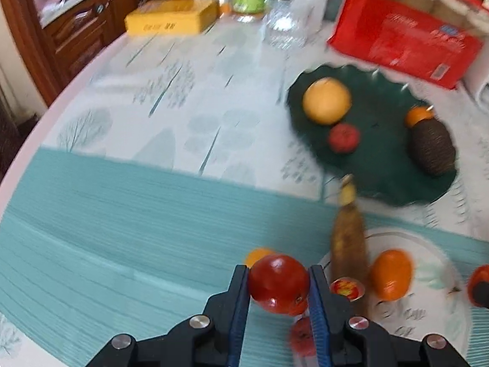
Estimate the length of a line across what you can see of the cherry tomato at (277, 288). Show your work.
Actual size ≈ 2.7 cm
Edges: (274, 313), (282, 254)
Size in the image = √((282 - 274)² + (313 - 254)²) = 60 px
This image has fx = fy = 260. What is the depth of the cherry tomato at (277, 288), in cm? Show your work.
Distance = focal length × actual size / size in the image = 260 × 2.7 / 60 = 11.7 cm
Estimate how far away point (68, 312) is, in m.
0.179
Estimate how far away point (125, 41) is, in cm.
39.9
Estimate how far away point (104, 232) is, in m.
0.221
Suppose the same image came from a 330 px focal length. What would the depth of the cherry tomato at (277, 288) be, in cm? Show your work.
Distance = focal length × actual size / size in the image = 330 × 2.7 / 60 = 14.9 cm
